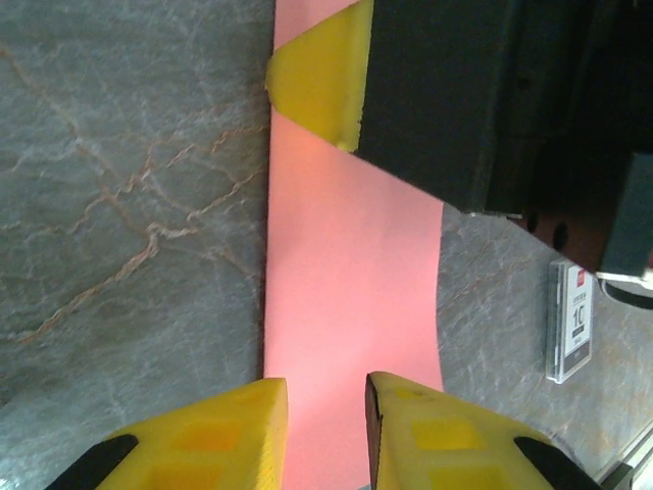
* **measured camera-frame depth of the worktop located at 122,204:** 11cm.
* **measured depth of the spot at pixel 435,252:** 20cm.
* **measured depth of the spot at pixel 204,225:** 12cm.
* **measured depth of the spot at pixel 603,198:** 8cm.
